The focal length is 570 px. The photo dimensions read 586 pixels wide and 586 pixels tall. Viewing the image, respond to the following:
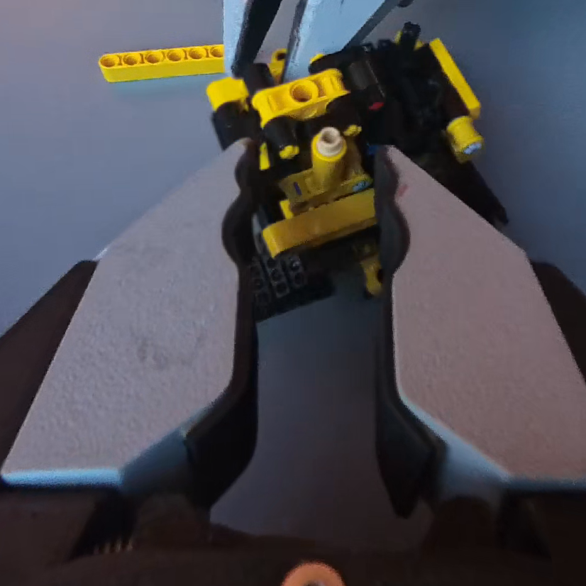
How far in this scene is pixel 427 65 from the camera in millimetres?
151

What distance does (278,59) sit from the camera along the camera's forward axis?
0.541 ft

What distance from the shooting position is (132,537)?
0.072 meters

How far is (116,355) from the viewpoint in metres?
0.081

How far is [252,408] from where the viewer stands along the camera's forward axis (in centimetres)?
8.2

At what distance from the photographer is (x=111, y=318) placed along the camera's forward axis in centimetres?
8.6

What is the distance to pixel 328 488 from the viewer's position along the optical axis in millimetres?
166

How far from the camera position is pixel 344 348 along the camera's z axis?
0.587ft
